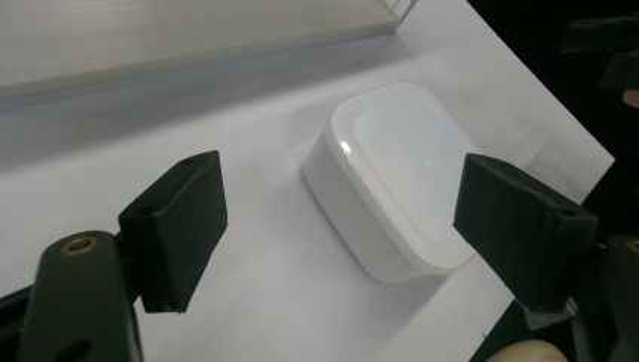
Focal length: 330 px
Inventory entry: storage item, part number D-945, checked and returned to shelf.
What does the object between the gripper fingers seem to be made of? It looks like plastic.
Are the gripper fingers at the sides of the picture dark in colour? Yes, they are.
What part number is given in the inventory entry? The part number is D-945.
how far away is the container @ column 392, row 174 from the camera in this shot About 19.8 cm
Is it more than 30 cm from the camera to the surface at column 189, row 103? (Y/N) N
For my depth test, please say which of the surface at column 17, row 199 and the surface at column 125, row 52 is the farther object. The surface at column 125, row 52
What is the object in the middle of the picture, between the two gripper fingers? It is a white container with rounded corners and a lid.
